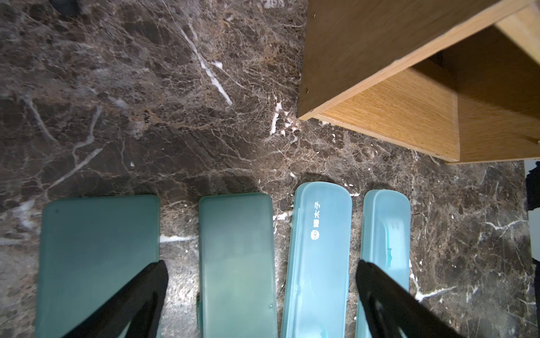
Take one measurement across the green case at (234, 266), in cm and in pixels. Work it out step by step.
Real size ≈ 6.7 cm
Opposite edges: (199, 268), (274, 264)
Size in pixels = √((274 − 199)² + (268 − 264)²) = 75 px
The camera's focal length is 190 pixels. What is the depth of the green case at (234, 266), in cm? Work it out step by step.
Distance from the camera = focal length × real size / size in pixels = 190 × 6.7 / 75 = 17.0 cm
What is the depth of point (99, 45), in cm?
16.7
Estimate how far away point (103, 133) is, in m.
0.163
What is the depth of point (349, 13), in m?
0.173
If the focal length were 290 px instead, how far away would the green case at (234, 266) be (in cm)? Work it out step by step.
Distance from the camera = focal length × real size / size in pixels = 290 × 6.7 / 75 = 25.9 cm
